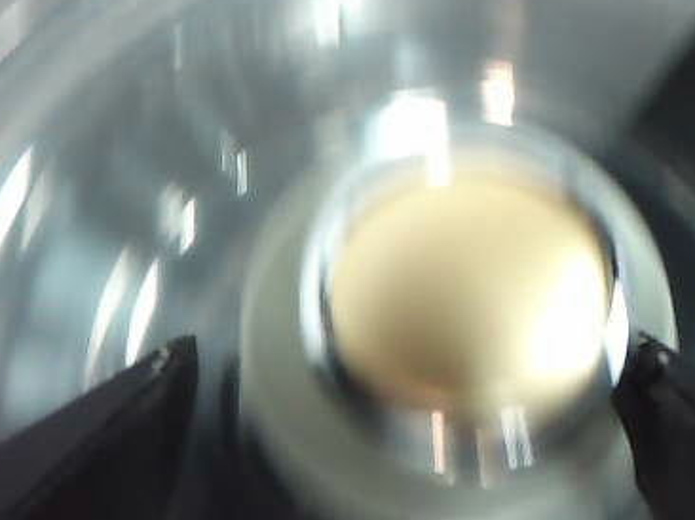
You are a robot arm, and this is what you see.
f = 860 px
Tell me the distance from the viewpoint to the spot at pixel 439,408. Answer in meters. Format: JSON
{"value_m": 0.114}
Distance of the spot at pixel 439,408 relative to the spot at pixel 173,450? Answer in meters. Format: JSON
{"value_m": 0.038}
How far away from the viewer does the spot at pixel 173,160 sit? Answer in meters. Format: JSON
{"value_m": 0.229}
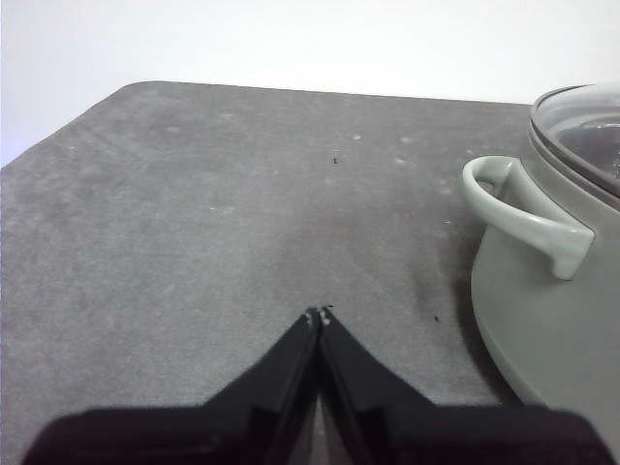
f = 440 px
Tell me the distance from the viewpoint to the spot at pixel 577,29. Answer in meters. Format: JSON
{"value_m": 0.670}
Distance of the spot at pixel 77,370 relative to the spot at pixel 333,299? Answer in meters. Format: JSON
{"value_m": 0.163}
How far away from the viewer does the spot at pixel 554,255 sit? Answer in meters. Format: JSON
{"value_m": 0.181}
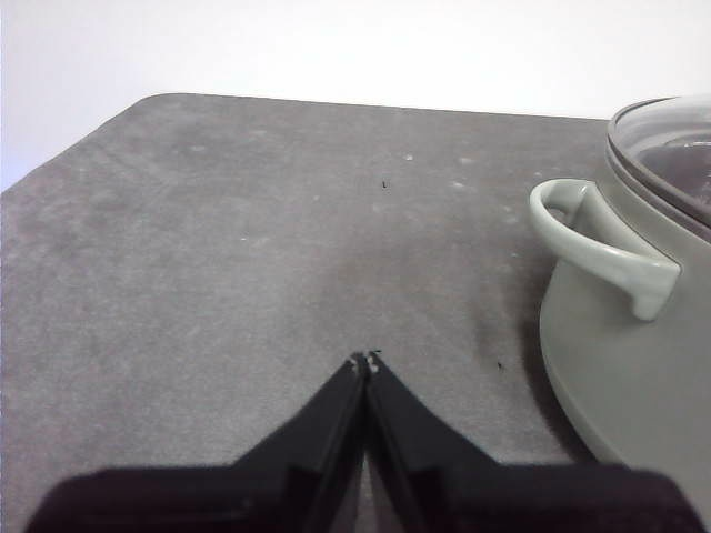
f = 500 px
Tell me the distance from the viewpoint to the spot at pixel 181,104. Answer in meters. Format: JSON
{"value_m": 0.695}
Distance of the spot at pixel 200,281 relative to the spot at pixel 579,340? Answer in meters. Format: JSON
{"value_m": 0.248}
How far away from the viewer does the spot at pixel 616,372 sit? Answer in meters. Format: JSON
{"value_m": 0.209}
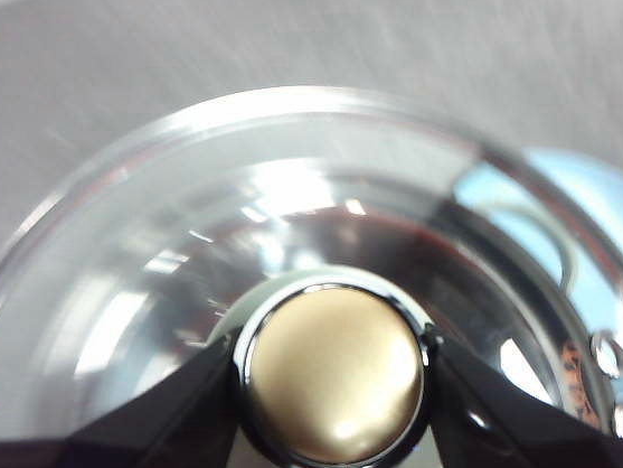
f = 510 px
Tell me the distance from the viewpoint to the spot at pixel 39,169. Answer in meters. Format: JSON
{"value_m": 0.443}
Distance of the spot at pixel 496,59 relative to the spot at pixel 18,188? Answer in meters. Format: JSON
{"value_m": 0.467}
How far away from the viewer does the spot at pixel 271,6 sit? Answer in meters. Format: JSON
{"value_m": 0.564}
